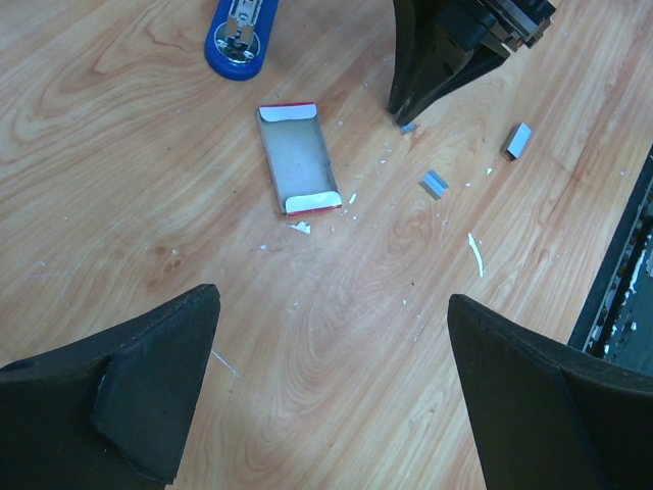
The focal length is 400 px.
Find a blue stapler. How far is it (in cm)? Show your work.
Pixel: (241, 26)
Opposite edges: (211, 28), (268, 43)
Size in pixels = √((268 − 211)² + (43 − 28)²) = 59 px
True size ≈ 3.6 cm
Depth = focal length × true size / size in pixels = 400 × 3.6 / 59 = 24.4 cm
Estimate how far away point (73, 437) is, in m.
0.069
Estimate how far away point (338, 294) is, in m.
0.257
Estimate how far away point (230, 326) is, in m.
0.230
